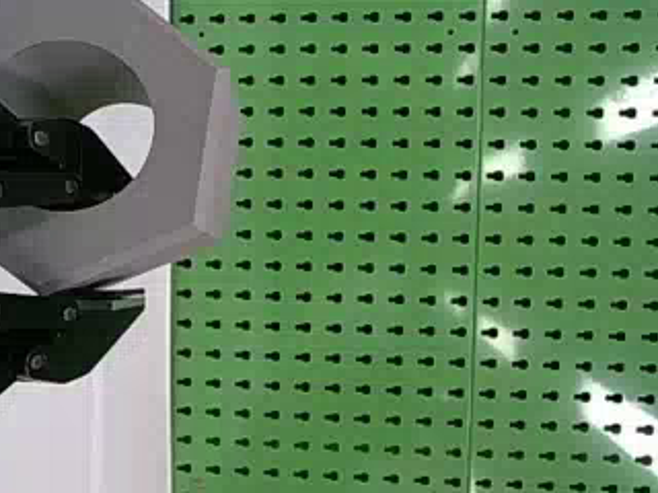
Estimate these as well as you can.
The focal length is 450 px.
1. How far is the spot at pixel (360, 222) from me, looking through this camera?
0.63 m
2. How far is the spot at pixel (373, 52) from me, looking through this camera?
0.65 m
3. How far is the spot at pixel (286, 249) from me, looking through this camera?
0.64 m
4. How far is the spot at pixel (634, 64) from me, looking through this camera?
0.61 m
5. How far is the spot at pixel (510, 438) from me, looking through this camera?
0.63 m
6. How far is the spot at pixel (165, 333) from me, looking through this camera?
0.64 m
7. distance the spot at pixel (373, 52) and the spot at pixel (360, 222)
0.25 m
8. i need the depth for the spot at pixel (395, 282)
0.63 m
